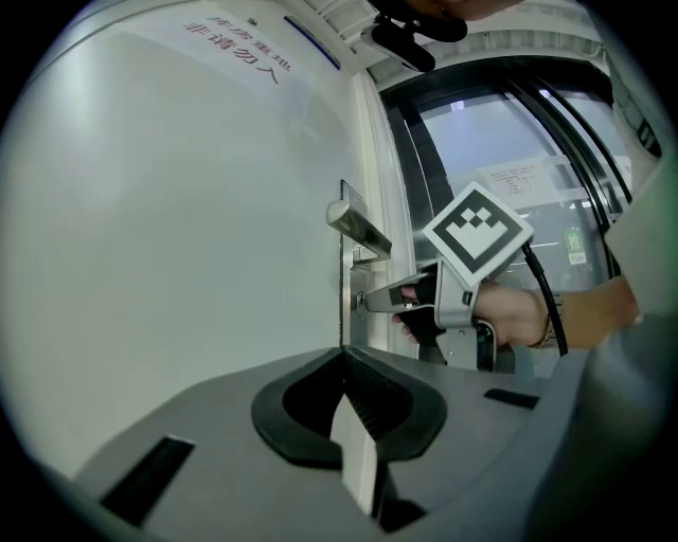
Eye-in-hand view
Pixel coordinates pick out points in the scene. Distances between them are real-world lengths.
- How far from the spot at 438,318 is the spot at 255,336? Use a full sentence.
- The real-world distance between the spot at 255,336 and the spot at 438,318 is approximately 14.6 cm.
- How far from the spot at 457,212 is the spot at 425,161? Use a full sentence.
- The real-world distance between the spot at 425,161 and the spot at 457,212 is approximately 81.3 cm.
- How far from the spot at 438,161 is the spot at 469,335? Use a full sentence.
- The real-world distance between the spot at 469,335 and the spot at 438,161 is approximately 86.7 cm.
